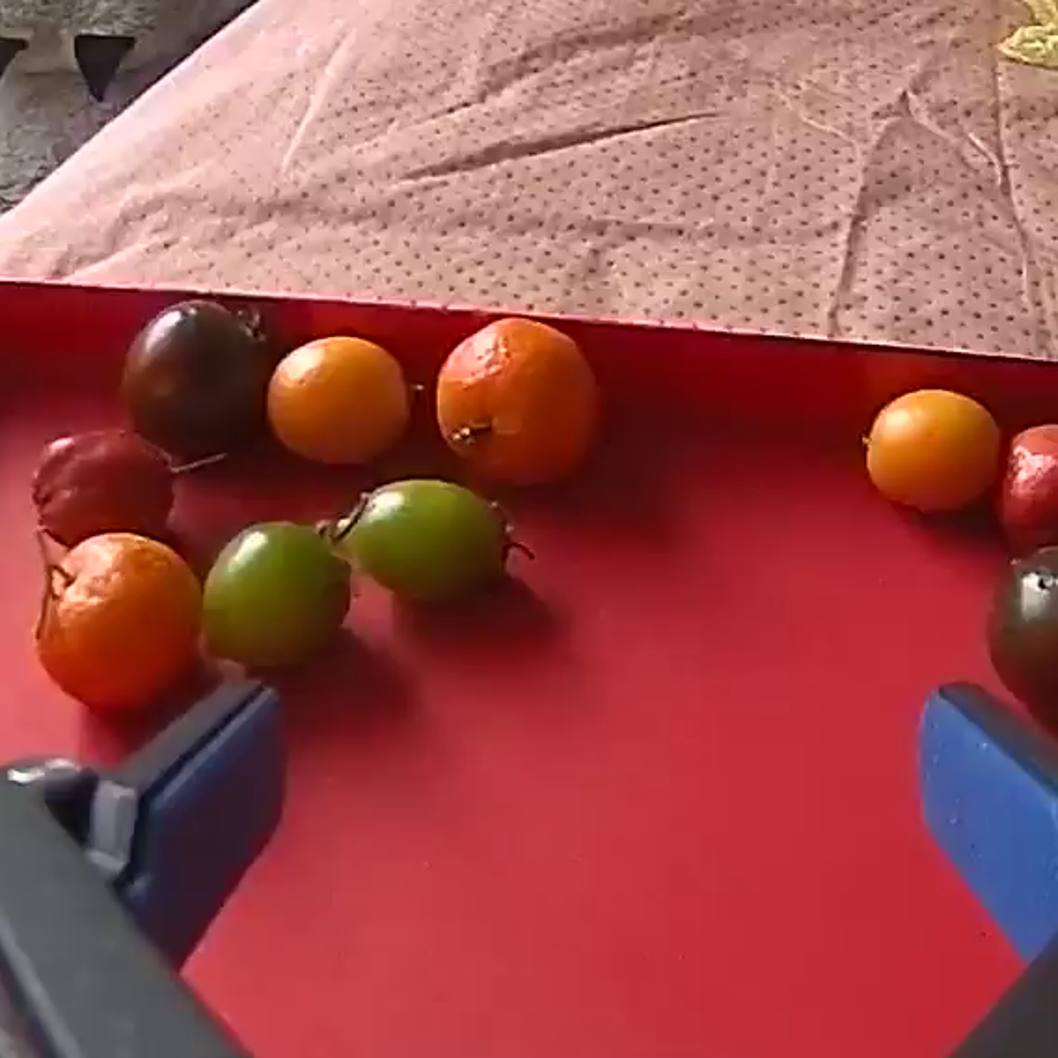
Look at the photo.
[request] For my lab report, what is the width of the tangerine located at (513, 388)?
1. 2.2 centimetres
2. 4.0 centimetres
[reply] 2. 4.0 centimetres
